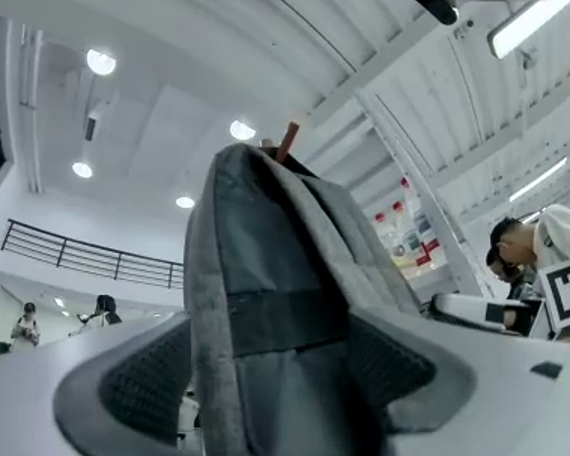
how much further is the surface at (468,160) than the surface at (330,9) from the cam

Approx. 1.20 m

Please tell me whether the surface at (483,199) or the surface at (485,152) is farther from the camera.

The surface at (483,199)

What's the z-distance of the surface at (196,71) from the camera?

Approx. 1.11 m

